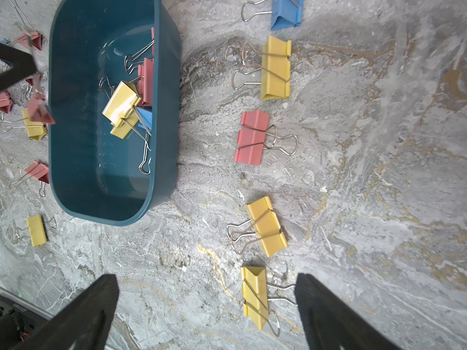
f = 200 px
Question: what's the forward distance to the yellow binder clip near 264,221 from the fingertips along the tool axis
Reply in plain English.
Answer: Close to 9.3 centimeters.

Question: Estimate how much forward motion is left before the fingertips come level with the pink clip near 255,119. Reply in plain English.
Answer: I'd say 13.2 centimeters.

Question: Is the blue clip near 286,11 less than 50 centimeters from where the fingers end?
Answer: Yes

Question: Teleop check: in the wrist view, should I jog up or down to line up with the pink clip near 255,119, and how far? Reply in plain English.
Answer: 4.5 centimeters up relative to the gripper axis.

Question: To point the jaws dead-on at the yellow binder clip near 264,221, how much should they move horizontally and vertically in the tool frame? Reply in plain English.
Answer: Move 5.6 centimeters right and 4.1 centimeters down.

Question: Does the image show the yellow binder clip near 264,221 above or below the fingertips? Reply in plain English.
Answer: The yellow binder clip near 264,221 appears above the fingertips in the image.

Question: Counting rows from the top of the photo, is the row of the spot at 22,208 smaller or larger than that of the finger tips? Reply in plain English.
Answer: The row number is smaller for the spot at 22,208.

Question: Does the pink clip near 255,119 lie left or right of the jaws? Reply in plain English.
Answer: The answer is right.

